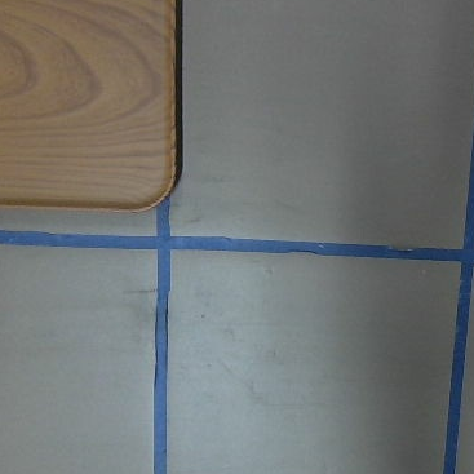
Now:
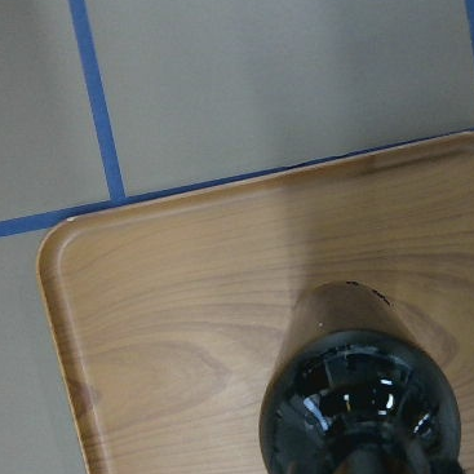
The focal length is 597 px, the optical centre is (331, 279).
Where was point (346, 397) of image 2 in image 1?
out of view
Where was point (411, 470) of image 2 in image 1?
moved
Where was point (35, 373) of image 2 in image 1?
out of view
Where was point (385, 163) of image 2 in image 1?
out of view
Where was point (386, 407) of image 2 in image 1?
out of view
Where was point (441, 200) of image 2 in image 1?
out of view
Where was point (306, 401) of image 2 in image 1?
out of view
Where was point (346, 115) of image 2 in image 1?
out of view
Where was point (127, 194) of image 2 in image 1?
out of view
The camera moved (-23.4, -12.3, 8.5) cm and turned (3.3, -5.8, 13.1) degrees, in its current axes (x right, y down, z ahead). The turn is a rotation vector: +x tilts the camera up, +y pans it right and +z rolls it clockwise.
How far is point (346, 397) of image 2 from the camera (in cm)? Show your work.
Match in image 1: out of view, so can't triangulate
Estimated depth ≈ 19.1 cm
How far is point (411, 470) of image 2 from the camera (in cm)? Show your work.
Match in image 1: it moved, so can't triangulate
Estimated depth ≈ 16.3 cm
